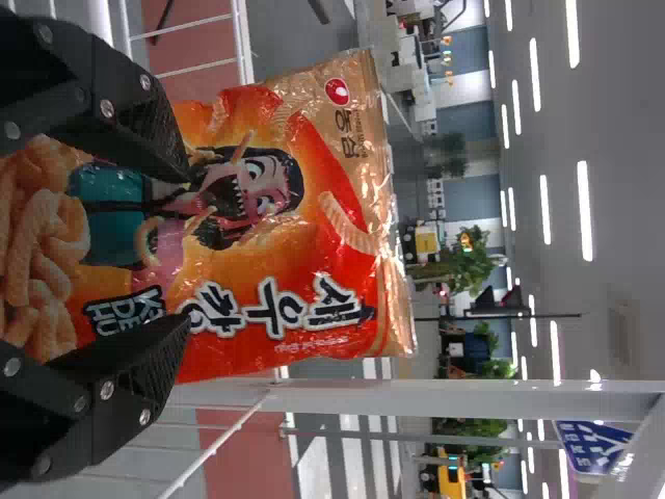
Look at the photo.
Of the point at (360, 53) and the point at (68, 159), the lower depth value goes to the point at (68, 159).
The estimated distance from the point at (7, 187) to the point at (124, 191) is five centimetres.
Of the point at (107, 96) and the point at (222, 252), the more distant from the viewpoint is the point at (222, 252).
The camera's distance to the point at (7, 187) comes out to seventeen centimetres.
